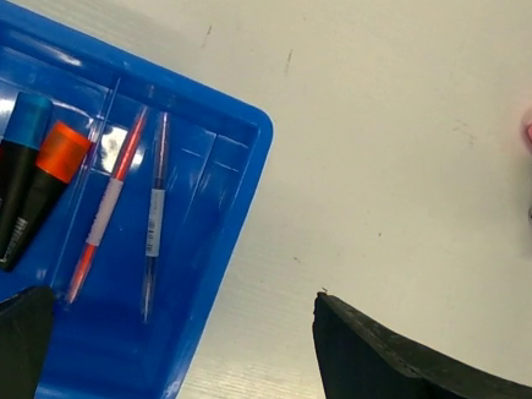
Q1. width of the blue cap? Measure in centimeters.
A1. Around 2.3 cm, I'd say.

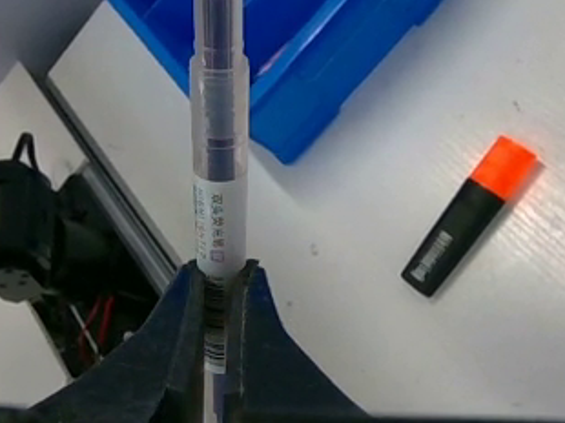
Q2. width of the orange-capped highlighter? Measure in centimeters.
A2. Around 2.5 cm, I'd say.

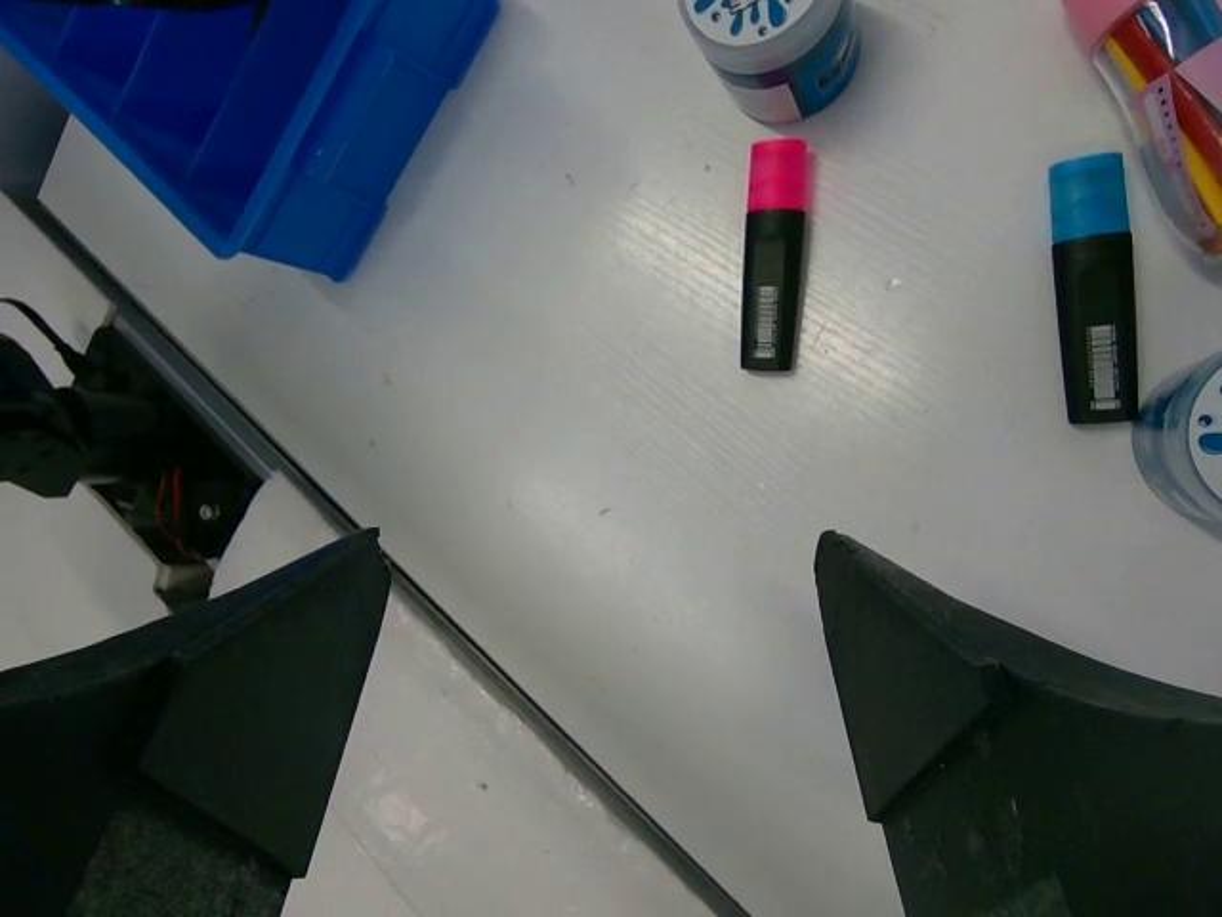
Q3. width of the pink highlighter near x=778, y=195? Measure in centimeters.
A3. Around 2.6 cm, I'd say.

